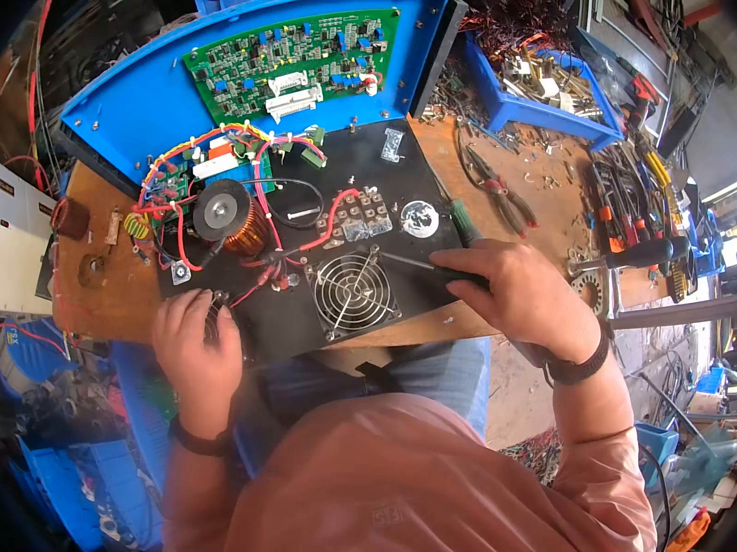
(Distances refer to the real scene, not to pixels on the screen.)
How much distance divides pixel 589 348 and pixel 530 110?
368 mm

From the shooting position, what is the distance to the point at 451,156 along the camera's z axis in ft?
1.255

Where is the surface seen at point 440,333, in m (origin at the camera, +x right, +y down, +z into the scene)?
(0.090, 0.073, 0.346)

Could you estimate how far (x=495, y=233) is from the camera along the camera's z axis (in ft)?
1.214

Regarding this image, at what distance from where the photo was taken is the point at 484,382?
0.497 m

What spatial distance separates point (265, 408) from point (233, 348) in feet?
0.811

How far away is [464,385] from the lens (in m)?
0.473

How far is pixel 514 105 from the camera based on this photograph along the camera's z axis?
1.084ft

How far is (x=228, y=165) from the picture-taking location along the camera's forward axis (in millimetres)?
264

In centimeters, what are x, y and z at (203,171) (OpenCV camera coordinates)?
(-17.9, -11.1, 25.4)

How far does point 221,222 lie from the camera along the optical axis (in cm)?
22.9

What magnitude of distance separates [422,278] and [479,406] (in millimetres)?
322

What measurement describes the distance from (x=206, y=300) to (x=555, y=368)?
0.334 metres

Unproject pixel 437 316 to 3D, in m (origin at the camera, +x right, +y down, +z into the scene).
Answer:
(0.085, 0.051, 0.342)

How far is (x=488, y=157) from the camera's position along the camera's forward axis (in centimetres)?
39.4

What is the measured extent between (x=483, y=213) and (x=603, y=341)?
0.801 feet

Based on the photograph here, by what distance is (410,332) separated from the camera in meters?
0.341
